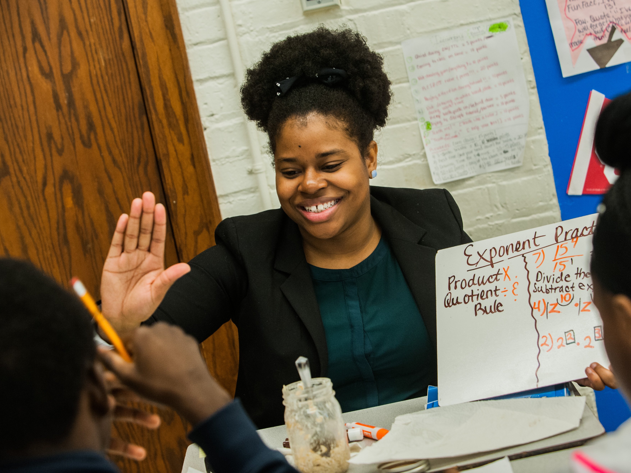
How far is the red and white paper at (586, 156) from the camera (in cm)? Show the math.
Opposite edges: (603, 93), (580, 195)
True size ≈ 15.6 cm
Size in pixels = √((603 - 580)² + (195 - 93)²) = 105 px
Focal length ≈ 1630 px
Distance from the camera = focal length · true size / size in pixels = 1630 · 15.6 / 105 = 242.2 cm
